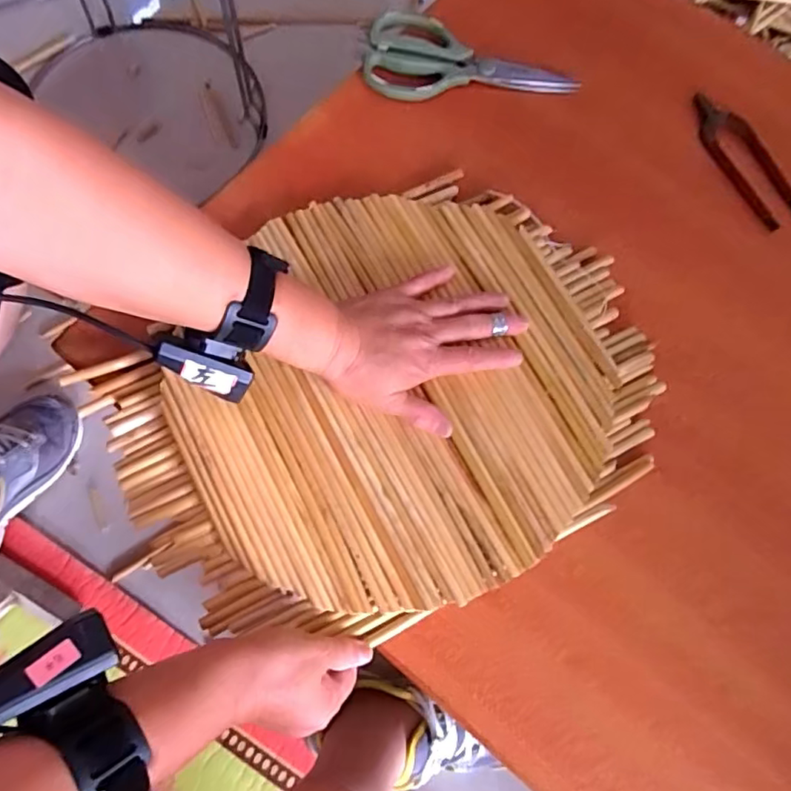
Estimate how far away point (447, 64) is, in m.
0.559
